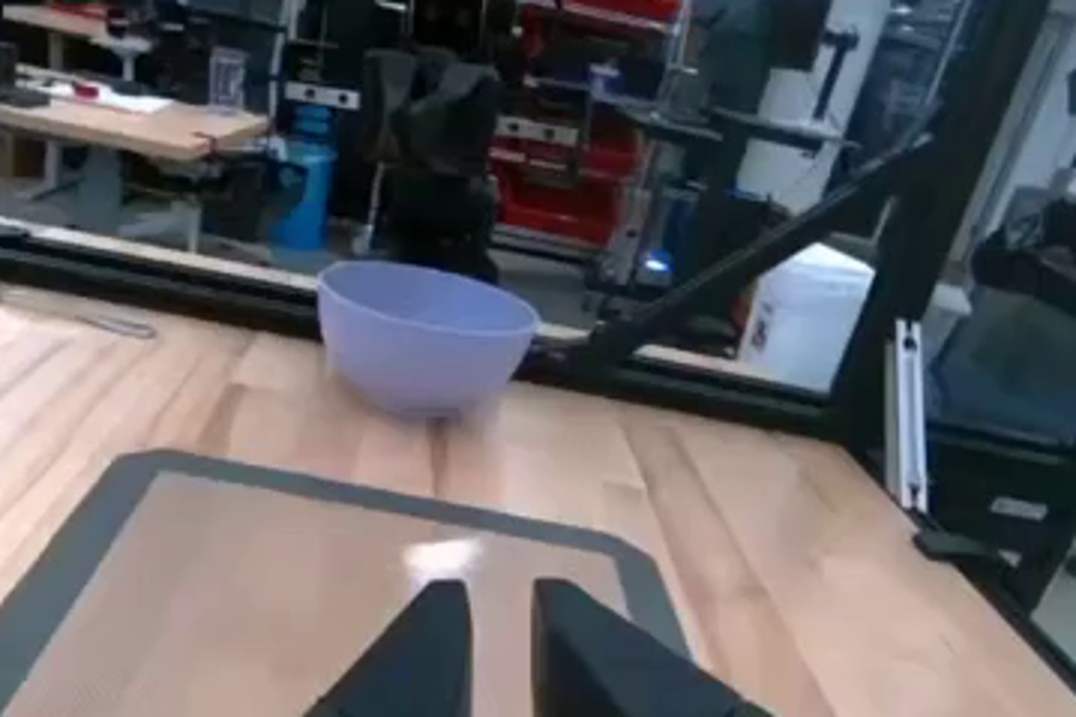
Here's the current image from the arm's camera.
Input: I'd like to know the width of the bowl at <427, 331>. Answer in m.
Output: That'd be about 0.132 metres.
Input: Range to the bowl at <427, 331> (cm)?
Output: It's about 60.2 centimetres away.
